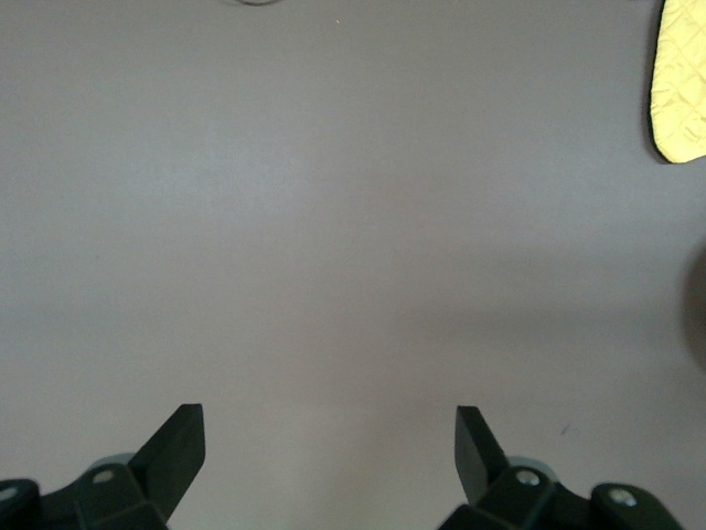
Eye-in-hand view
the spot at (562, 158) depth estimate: 596 mm.
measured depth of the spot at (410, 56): 582 mm.
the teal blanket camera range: No teal blanket in view.
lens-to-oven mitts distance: 564 mm.
